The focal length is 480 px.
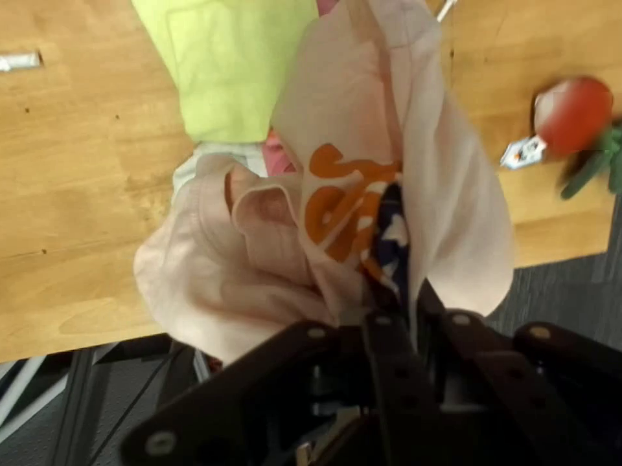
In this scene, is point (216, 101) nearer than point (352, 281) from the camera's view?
No

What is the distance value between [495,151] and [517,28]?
0.143 meters

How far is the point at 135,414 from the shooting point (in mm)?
1337

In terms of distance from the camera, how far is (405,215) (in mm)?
157

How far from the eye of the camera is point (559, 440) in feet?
0.249

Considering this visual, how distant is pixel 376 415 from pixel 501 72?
56.7cm

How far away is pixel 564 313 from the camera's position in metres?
1.821

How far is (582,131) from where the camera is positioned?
0.559m

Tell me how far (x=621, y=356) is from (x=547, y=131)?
20.82 inches

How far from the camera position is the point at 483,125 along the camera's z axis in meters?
0.587

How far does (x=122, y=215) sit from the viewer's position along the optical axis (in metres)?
0.581

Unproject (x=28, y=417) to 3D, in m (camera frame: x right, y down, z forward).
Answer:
(-0.764, 0.500, 1.278)

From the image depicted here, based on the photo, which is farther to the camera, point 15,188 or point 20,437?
point 20,437

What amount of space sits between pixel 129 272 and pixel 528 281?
59.96 inches

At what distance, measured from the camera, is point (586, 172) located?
59.0 cm

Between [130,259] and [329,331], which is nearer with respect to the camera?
[329,331]

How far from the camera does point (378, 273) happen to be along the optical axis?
14.8 centimetres

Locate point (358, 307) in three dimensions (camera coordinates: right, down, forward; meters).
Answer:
(0.016, 0.024, 0.155)

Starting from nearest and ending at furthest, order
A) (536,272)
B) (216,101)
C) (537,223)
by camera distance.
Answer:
1. (216,101)
2. (537,223)
3. (536,272)

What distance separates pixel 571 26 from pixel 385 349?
586 mm

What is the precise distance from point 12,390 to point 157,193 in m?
0.872

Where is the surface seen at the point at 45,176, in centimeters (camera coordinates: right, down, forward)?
(-30.7, -6.5, 54.8)

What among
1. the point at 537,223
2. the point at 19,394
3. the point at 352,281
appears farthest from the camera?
the point at 19,394
